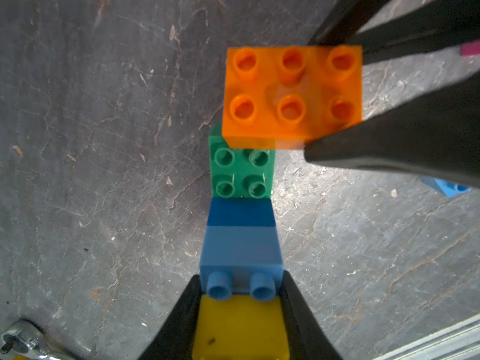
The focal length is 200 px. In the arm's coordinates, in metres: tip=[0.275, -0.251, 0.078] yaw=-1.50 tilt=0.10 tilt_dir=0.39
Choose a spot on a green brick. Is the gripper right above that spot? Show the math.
Green brick: pixel (242, 173)
Where the gripper would land: (240, 210)
Error right in the image ≈ 0.002 m
Error up in the image ≈ 0.045 m
Image right, in the arm's axes = (cos(yaw), sin(yaw)) = (cos(-1.50), sin(-1.50)) = (0.071, -0.997)
Image up, in the arm's axes = (-sin(yaw), cos(yaw)) = (0.997, 0.071)
Move = error right × image right + error up × image up = 0.002 × (0.071, -0.997) + 0.045 × (0.997, 0.071) = (0.045, 0.001) m
Goal = tip + move = (0.275, -0.251) + (0.045, 0.001) = (0.320, -0.250) m
Length of the move = √(0.045² + 0.001²) = 0.045 m
Lined up (within 0.02 m)? 0.045 ≥ 0.02, so no
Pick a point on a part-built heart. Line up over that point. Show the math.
Part-built heart: pixel (240, 246)
Where the gripper would land: (240, 210)
Error right in the image ≈ 0.001 m
Error up in the image ≈ 0.027 m (measured parallel to the ground, though from here the point appears below the landing spot)
Image right, in the arm's axes = (cos(yaw), sin(yaw)) = (cos(-1.50), sin(-1.50)) = (0.071, -0.997)
Image up, in the arm's axes = (-sin(yaw), cos(yaw)) = (0.997, 0.071)
Move = error right × image right + error up × image up = 0.001 × (0.071, -0.997) + 0.027 × (0.997, 0.071) = (0.027, 0.001) m
Goal = tip + move = (0.275, -0.251) + (0.027, 0.001) = (0.302, -0.250) m
Length of the move = √(0.027² + 0.001²) = 0.027 m
Lined up before moving (within 0.02 m)? 0.027 ≥ 0.02, so no
